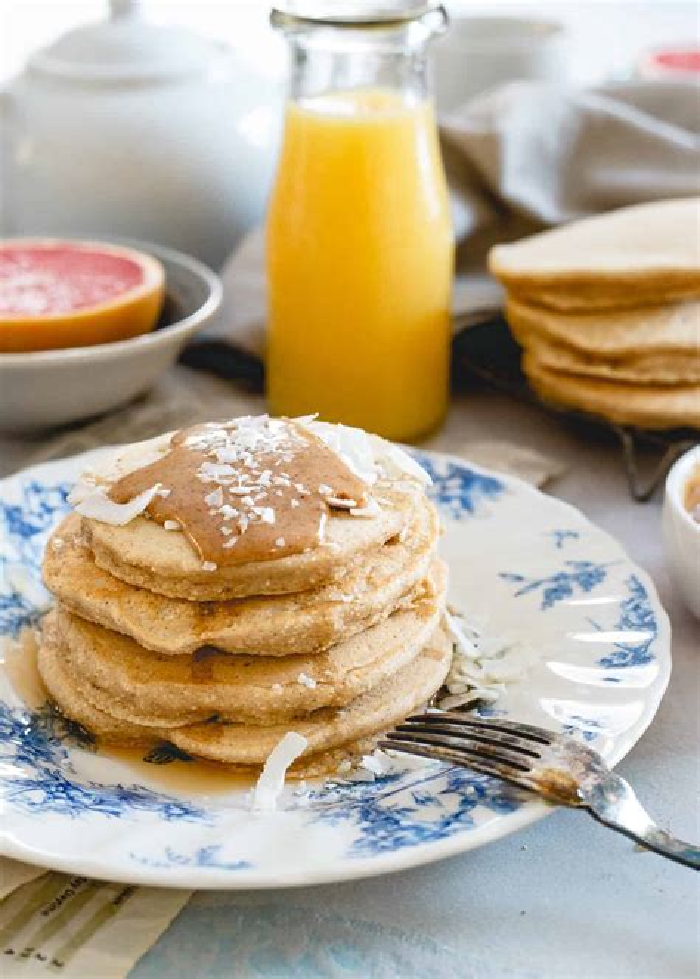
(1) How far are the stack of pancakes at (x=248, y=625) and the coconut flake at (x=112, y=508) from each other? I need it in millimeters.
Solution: ~55 mm
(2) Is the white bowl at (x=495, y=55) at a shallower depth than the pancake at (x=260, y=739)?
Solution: No
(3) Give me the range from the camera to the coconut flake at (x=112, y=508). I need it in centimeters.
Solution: ~56.6 cm
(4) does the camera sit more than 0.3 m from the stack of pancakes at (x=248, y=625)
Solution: Yes
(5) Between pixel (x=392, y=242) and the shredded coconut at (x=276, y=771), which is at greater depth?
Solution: Pixel (x=392, y=242)
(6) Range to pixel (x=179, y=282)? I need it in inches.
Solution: ~32.6 in
